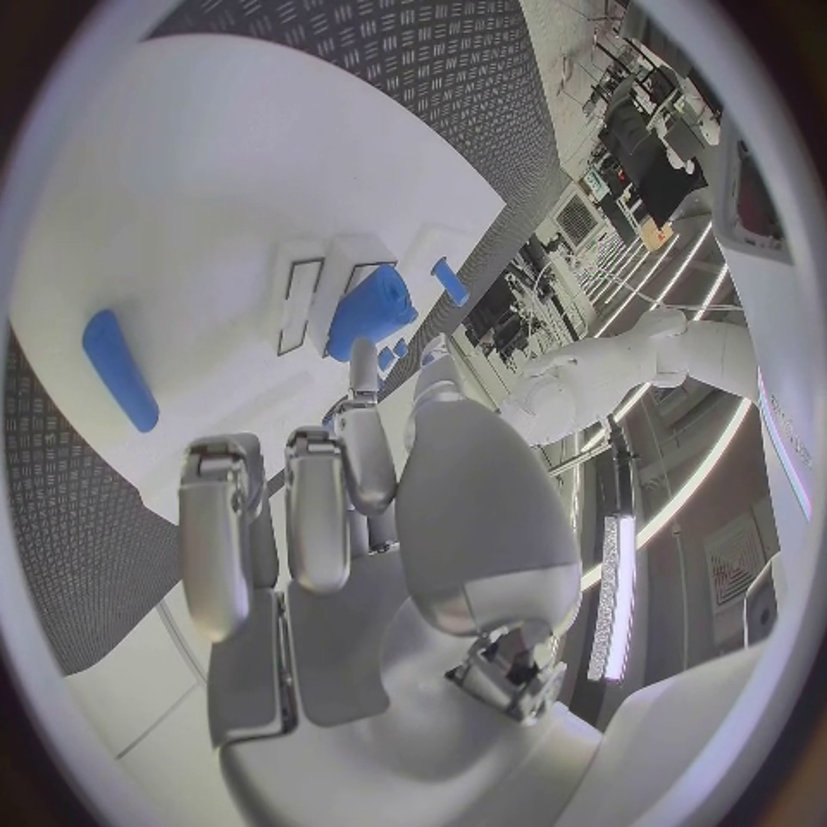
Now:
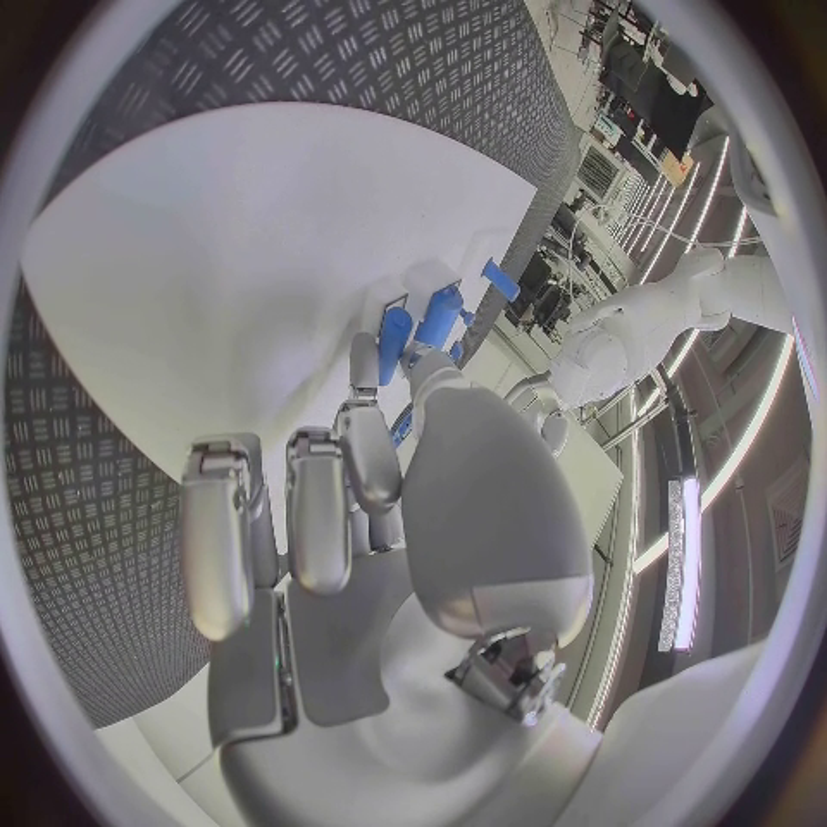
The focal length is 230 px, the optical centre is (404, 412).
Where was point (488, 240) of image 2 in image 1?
[440, 235]
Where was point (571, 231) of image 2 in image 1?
[541, 268]
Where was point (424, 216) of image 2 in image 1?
[358, 180]
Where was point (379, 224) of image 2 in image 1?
[299, 174]
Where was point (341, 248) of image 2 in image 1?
[250, 190]
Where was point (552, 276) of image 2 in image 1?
[514, 304]
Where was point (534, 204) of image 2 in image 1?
[502, 220]
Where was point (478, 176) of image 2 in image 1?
[432, 159]
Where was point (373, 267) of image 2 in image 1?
[288, 221]
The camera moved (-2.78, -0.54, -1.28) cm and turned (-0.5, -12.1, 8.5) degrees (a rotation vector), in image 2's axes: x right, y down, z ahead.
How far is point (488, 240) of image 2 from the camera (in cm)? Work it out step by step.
In image 1: (440, 235)
Lens distortion: too large to triangulate
Depth by eye ≈ 19.6 cm
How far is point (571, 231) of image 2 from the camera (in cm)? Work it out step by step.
In image 1: (541, 268)
Lens distortion: too large to triangulate
Depth by eye ≈ 52.7 cm
